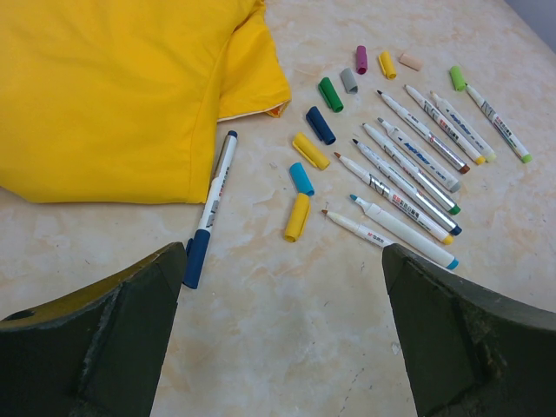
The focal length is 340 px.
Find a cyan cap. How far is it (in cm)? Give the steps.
Pixel: (304, 186)
Endpoints: (293, 163), (308, 196)
Size in the image = √((308 - 293)² + (196 - 163)²) = 36 px
Physical size ≈ 3.1 cm
Depth = focal length × physical size / size in the image = 340 × 3.1 / 36 = 29.3 cm
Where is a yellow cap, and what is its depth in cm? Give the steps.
Pixel: (306, 148)
Endpoints: (295, 137), (325, 167)
Size in the image = √((325 - 295)² + (167 - 137)²) = 42 px
Physical size ≈ 3.9 cm
Depth = focal length × physical size / size in the image = 340 × 3.9 / 42 = 31.6 cm
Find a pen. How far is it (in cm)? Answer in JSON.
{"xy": [197, 245], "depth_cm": 23.6}
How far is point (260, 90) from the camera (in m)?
0.311
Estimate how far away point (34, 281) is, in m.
0.206
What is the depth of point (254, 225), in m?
0.268
